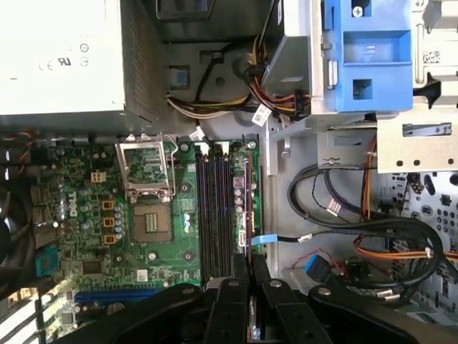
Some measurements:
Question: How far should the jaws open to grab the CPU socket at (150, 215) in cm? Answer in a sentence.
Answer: To fit around the CPU socket at (150, 215), the fingers should spread 4.0 cm.

